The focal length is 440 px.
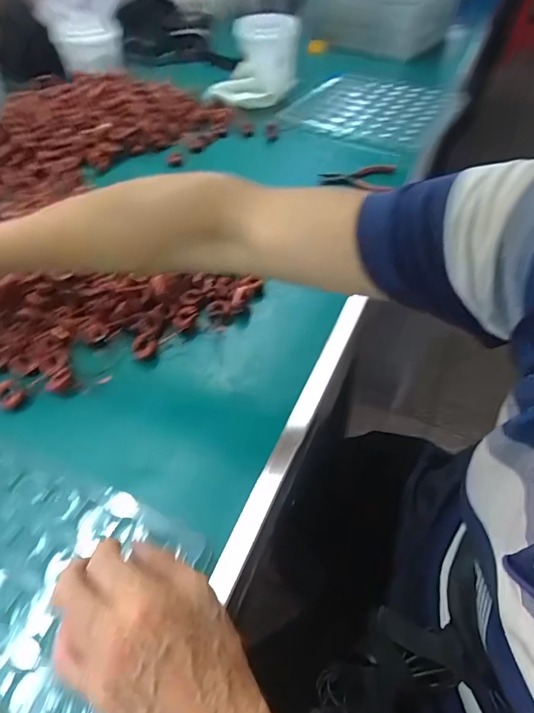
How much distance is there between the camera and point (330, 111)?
2.784 ft

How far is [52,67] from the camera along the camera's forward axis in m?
1.23

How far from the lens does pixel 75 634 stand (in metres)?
0.25

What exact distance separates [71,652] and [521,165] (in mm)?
371

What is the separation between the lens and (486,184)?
237mm

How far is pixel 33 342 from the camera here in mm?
442

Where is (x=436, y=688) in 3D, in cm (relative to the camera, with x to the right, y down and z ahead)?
(14.1, 27.7, 36.3)

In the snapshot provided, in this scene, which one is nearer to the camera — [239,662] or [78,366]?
[239,662]

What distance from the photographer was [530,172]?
0.751 ft

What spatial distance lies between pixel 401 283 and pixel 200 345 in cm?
24.0

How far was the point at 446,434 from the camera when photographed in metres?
1.24

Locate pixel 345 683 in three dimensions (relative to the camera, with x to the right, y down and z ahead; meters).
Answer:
(0.065, 0.271, 0.361)

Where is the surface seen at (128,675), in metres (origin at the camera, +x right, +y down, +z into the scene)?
(-0.075, 0.173, 0.236)

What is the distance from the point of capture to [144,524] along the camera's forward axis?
1.088ft

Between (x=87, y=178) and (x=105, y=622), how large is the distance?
0.65 meters

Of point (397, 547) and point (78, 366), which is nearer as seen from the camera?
point (78, 366)

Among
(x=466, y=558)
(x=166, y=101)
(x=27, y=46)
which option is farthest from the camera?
(x=27, y=46)

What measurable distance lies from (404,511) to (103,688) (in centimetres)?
40.2

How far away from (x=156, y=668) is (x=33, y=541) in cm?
15.1

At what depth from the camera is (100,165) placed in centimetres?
70.1

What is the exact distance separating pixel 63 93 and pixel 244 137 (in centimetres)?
32.8

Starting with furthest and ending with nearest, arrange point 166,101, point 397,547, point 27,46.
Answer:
point 27,46, point 166,101, point 397,547

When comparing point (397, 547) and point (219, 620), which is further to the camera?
point (397, 547)
